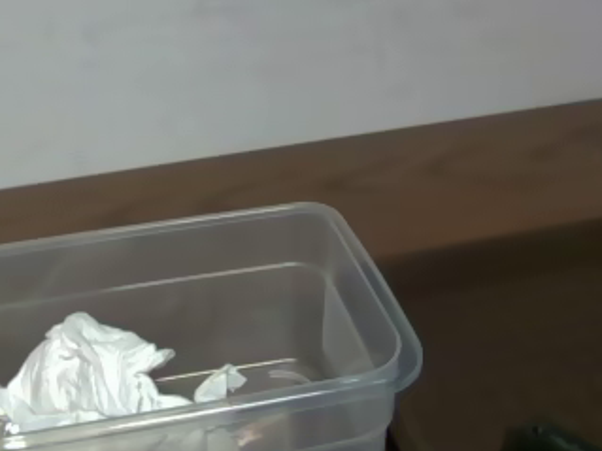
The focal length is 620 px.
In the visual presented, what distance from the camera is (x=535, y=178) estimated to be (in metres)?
0.551

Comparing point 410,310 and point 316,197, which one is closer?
point 410,310

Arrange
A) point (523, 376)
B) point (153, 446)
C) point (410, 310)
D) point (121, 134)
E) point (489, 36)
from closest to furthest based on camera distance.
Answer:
point (153, 446)
point (523, 376)
point (410, 310)
point (121, 134)
point (489, 36)

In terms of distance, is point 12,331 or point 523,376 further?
point 523,376

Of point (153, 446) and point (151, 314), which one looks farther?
point (151, 314)

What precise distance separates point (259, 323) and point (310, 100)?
33.2 centimetres

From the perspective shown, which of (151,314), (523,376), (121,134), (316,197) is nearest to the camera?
(151,314)

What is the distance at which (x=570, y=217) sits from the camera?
0.492 metres

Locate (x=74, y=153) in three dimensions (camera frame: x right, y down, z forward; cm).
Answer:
(-22.3, -7.1, 58.0)

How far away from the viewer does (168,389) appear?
0.858 ft

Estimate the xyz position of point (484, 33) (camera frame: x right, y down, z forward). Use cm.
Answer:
(17.7, -19.0, 63.3)

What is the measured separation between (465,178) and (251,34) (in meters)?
0.233

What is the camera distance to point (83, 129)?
572 millimetres

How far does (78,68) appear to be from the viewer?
546 millimetres

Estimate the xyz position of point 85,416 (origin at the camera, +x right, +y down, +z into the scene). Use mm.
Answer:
(-89, 79, 243)

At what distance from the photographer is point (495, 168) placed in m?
0.569

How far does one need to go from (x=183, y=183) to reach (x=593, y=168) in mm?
359

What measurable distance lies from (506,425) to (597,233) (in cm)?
20.5

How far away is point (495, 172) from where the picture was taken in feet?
1.842

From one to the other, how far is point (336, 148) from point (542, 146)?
19.1cm

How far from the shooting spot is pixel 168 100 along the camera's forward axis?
1.907 ft

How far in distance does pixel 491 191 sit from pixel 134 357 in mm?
372

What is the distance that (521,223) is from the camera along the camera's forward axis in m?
0.487
